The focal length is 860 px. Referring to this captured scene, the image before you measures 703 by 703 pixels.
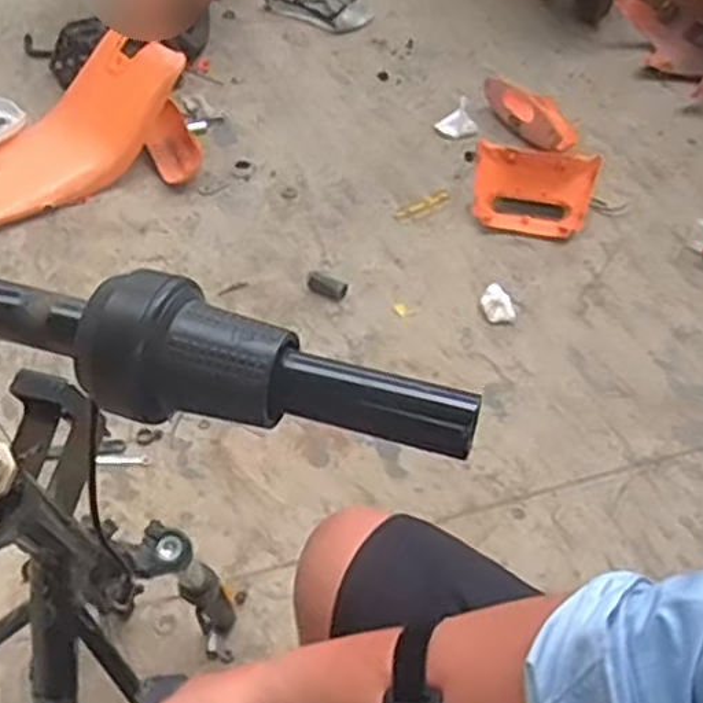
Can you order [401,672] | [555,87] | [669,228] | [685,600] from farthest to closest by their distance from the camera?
1. [555,87]
2. [669,228]
3. [401,672]
4. [685,600]

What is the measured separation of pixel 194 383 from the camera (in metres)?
0.28

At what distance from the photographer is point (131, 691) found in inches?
30.29

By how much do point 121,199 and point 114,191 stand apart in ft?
0.10

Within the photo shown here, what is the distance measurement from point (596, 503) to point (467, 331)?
39.7 centimetres

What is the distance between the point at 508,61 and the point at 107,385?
2.22m

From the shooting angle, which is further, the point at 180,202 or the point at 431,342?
the point at 180,202

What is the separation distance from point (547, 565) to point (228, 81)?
150.8 cm

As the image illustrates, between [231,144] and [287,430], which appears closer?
[287,430]

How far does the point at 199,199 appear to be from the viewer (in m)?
1.82

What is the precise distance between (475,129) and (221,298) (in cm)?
78.9

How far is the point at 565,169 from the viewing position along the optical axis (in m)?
1.76

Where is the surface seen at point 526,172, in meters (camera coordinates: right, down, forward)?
(0.357, -0.372, 1.787)

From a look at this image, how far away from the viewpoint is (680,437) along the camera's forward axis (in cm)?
139.0

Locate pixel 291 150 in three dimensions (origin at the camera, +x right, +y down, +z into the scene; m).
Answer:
(-0.141, -0.466, 1.960)

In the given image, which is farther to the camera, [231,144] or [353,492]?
[231,144]

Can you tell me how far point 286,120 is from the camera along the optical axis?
2.06 meters

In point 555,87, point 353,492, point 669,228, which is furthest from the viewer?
point 555,87

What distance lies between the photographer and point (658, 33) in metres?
2.37

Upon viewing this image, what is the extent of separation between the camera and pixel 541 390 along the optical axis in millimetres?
1453

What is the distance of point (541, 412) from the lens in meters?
1.42

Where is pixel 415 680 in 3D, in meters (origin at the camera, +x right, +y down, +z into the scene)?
(0.034, 0.179, 0.477)

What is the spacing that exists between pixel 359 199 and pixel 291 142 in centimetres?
25.3
